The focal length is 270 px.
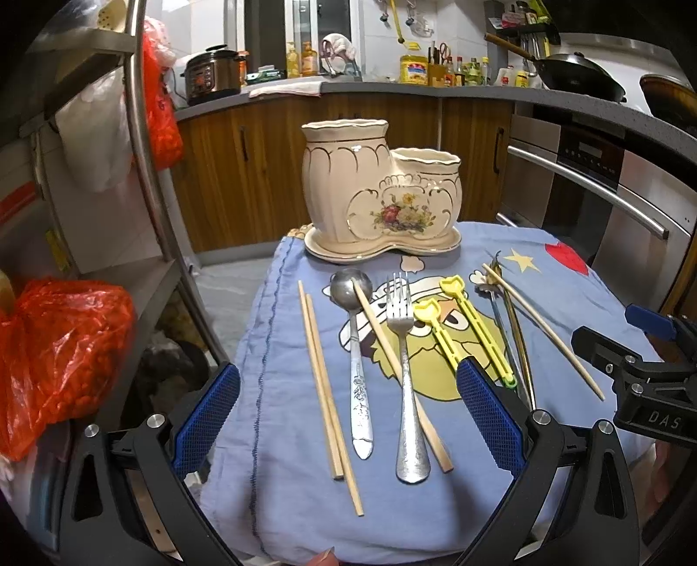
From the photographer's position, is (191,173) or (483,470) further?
(191,173)

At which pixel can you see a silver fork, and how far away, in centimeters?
(405, 383), 17.4 centimeters

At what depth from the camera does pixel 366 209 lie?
0.804ft

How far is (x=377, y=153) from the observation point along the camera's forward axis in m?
0.223

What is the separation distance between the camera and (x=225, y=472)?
0.398ft

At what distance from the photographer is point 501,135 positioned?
0.623 meters

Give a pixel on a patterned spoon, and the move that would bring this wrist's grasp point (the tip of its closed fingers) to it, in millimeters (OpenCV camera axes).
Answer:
(358, 370), offset (7, 25, 57)

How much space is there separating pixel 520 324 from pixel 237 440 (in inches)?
9.96

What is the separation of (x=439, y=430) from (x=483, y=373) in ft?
0.263

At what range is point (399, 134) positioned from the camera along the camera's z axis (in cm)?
100.2

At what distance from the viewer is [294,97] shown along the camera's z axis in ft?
2.772

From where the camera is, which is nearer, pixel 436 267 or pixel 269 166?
pixel 436 267

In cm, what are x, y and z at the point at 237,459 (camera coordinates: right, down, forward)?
(-6.9, 10.5, 12.9)

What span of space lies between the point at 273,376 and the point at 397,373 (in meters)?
0.090

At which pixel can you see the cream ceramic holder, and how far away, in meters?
[379, 192], 0.238 meters

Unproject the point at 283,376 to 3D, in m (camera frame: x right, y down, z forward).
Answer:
(-0.048, 0.065, 0.184)

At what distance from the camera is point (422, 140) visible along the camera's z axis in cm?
102.7

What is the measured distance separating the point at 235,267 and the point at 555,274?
127.0 centimetres

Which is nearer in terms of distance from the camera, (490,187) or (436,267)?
(436,267)

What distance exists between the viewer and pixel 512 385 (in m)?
0.161
